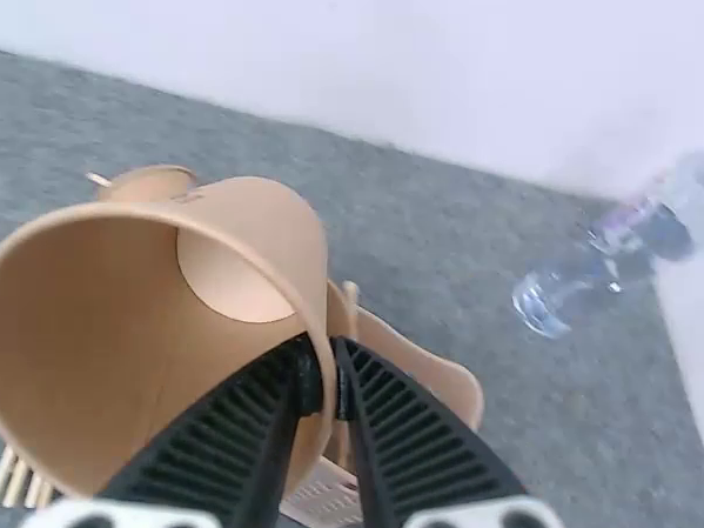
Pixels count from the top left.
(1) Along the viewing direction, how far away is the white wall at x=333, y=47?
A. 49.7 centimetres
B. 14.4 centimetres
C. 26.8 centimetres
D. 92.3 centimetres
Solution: A
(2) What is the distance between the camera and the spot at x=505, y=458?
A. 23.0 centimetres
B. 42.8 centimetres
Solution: B
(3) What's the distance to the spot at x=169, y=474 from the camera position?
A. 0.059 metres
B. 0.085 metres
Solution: B
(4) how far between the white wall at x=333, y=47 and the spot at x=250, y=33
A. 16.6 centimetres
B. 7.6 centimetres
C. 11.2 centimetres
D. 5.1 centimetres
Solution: B
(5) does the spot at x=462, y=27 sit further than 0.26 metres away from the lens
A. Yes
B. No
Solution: A
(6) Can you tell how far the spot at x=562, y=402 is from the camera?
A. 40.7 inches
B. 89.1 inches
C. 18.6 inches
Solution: C
